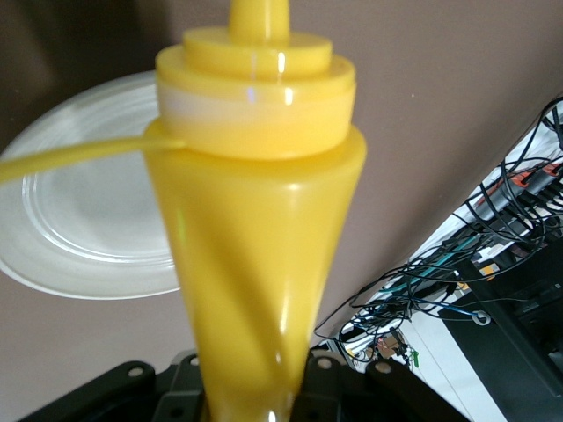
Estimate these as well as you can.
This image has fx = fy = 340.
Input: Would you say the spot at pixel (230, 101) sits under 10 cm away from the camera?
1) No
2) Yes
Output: 2
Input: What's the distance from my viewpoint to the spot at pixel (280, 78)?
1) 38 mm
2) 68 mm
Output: 2
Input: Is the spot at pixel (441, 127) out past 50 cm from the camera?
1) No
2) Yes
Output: 1
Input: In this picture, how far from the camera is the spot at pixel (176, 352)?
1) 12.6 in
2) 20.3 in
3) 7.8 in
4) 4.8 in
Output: 2
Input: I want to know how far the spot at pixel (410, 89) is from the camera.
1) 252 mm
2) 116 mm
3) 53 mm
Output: 1
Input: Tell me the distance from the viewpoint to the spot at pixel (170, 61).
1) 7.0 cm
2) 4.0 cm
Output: 1
